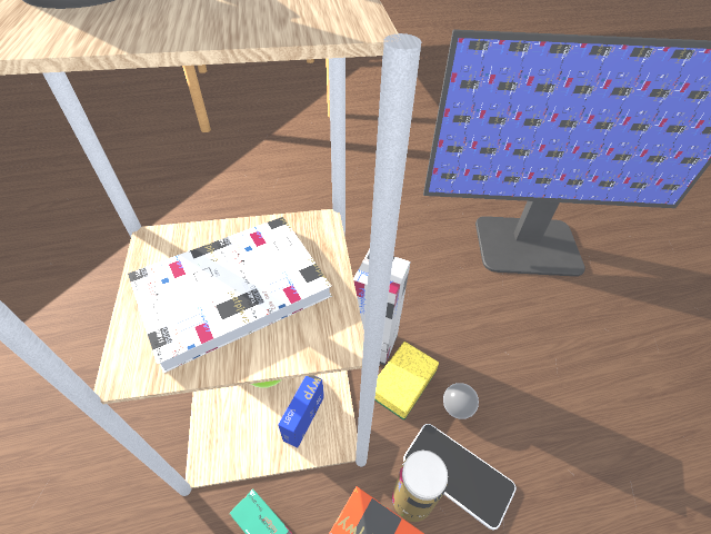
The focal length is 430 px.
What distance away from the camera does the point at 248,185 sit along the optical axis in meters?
1.10

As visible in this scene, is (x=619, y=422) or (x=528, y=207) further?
(x=528, y=207)

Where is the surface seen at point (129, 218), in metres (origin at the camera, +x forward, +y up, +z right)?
(0.529, 0.060, -0.279)

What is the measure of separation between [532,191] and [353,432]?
0.57 m

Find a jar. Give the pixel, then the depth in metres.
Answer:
(419, 485), 0.522 metres

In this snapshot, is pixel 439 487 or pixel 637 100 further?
pixel 637 100

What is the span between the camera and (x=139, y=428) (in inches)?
27.36

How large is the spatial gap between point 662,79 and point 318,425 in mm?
777

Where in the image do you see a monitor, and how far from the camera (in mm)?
(567, 134), 756 mm

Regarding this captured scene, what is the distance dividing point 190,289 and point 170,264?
48 mm

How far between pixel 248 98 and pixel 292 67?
10.07 inches

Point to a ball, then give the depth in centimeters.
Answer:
(460,401), 68.1 centimeters

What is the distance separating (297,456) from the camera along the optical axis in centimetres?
66.6

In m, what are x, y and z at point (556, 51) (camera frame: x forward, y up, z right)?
(0.653, 0.327, 0.305)

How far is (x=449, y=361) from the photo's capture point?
0.79m

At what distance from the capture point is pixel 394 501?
1.998ft

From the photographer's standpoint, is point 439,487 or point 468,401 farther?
point 468,401

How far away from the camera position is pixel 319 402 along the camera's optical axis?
707mm

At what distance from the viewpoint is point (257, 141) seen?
4.025 feet

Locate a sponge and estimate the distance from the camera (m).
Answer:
[404,379], 0.722 m

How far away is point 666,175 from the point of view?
2.657ft
